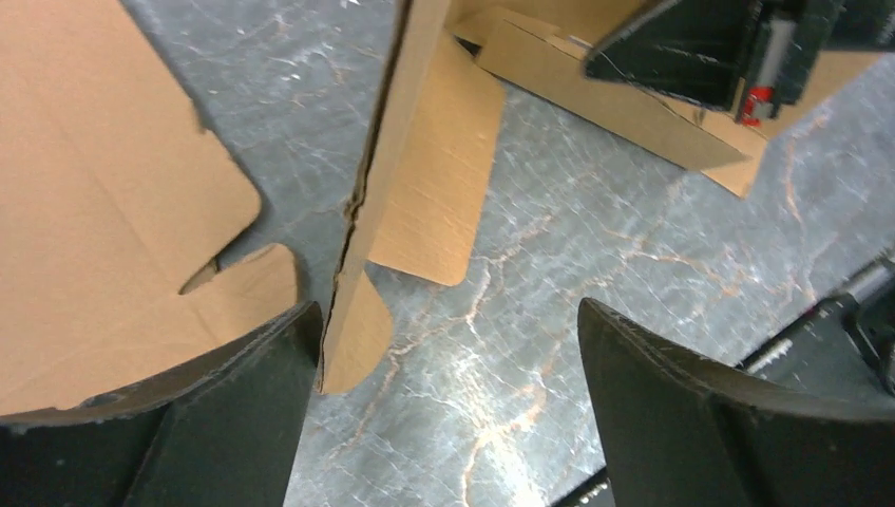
What is the projected distance from the fingertips to the box at column 423, row 171 along the approach direction?
1. 4.6 in
2. 19.6 in
3. 9.5 in
Answer:
1
My fingers vs the box at column 423, row 171: how far apart, left to right?
Answer:
left 0.6 in
